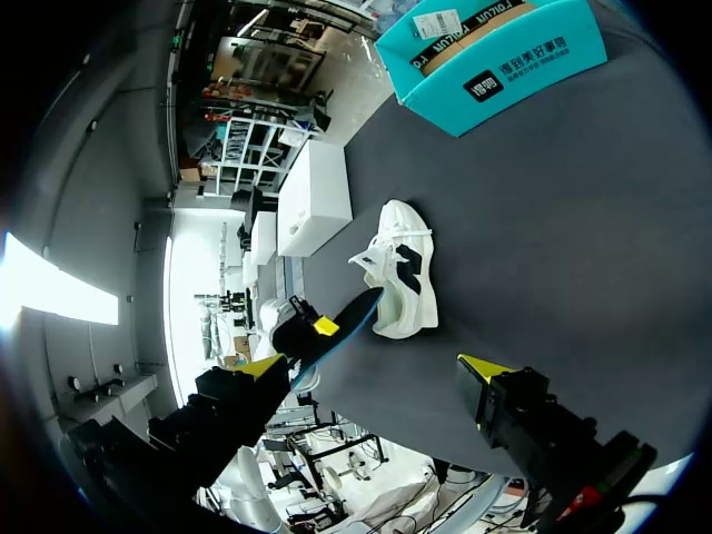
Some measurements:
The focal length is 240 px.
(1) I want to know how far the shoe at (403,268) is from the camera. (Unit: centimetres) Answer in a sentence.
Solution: In camera coordinates, the shoe at (403,268) has a depth of 43 centimetres.
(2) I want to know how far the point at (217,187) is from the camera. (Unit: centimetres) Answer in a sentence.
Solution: In camera coordinates, the point at (217,187) has a depth of 378 centimetres.
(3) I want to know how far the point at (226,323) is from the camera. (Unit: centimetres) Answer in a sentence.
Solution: In camera coordinates, the point at (226,323) has a depth of 371 centimetres.
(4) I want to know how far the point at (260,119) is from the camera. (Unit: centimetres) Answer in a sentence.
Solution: In camera coordinates, the point at (260,119) has a depth of 255 centimetres.
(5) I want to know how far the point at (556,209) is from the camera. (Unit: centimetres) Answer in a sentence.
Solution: In camera coordinates, the point at (556,209) has a depth of 26 centimetres.
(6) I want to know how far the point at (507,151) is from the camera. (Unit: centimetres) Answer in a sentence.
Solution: In camera coordinates, the point at (507,151) has a depth of 31 centimetres.
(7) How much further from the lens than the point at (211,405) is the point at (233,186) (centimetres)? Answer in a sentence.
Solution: From the viewpoint, the point at (233,186) is farther than the point at (211,405) by approximately 414 centimetres.
